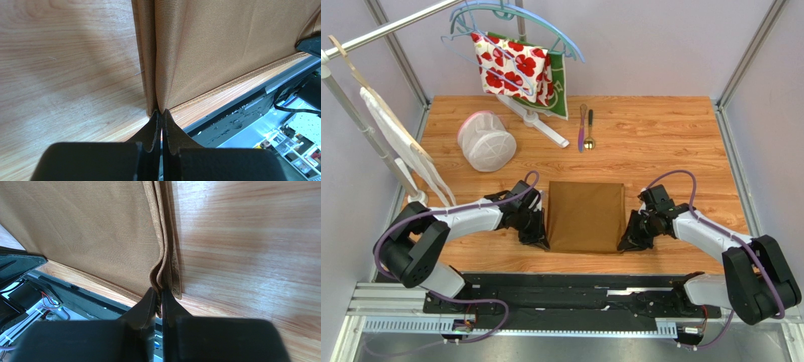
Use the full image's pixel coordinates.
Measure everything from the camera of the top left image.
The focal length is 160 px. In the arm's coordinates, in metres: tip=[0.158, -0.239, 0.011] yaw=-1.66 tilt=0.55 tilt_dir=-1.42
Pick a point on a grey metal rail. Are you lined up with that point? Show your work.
Grey metal rail: at (241, 117)
Spot straight below the gripper: (158, 108)
Offset right in the image ≈ 0.185 m
Offset up in the image ≈ -0.136 m
Image right, in the arm's axes = (cos(yaw), sin(yaw)) = (cos(-1.66), sin(-1.66)) = (-0.089, -0.996)
Image up, in the arm's axes = (-sin(yaw), cos(yaw)) = (0.996, -0.089)
Move = offset right × image right + offset up × image up = 0.185 × (-0.089, -0.996) + (-0.136) × (0.996, -0.089) = (-0.152, -0.172) m
Target = tip + move = (0.158, -0.239) + (-0.152, -0.172) = (0.006, -0.411) m
Length of the move = √((-0.152)² + (-0.172)²) = 0.230 m
Lined up (within 0.02 m)? 0.230 ≥ 0.02, so no
